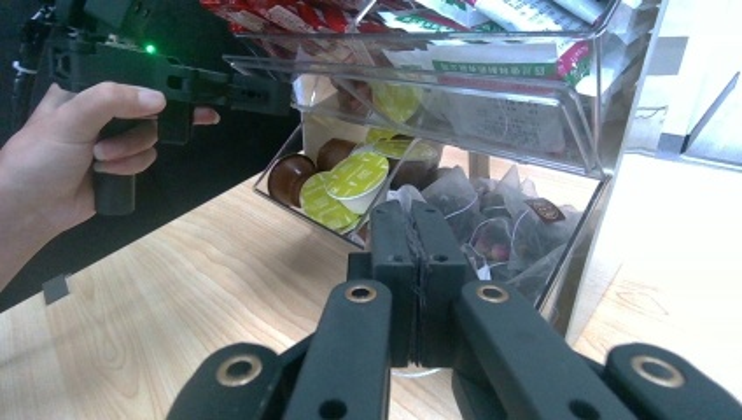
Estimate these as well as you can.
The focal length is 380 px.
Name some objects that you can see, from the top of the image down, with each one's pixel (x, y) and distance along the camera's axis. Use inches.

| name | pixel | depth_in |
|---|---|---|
| red snack packet | [335, 18] | 8.5 |
| green white packet | [419, 20] | 8.0 |
| red snack packet | [364, 27] | 8.4 |
| green white packet | [569, 62] | 6.0 |
| clear plastic organizer | [459, 83] | 7.4 |
| brown coffee capsule | [331, 153] | 14.1 |
| brown coffee capsule | [287, 175] | 13.6 |
| clear plastic organizer | [529, 226] | 8.7 |

